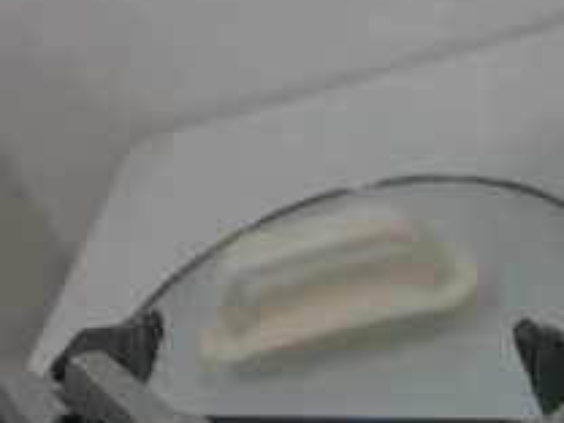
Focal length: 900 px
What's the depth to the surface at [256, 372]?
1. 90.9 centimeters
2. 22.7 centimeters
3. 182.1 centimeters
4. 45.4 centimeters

4

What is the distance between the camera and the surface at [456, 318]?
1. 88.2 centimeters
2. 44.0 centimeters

2

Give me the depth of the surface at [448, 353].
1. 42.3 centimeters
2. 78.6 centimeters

1

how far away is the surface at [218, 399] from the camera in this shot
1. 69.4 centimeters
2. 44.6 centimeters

2

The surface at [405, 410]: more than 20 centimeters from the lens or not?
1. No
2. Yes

2

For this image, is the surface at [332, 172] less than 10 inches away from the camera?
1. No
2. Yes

1

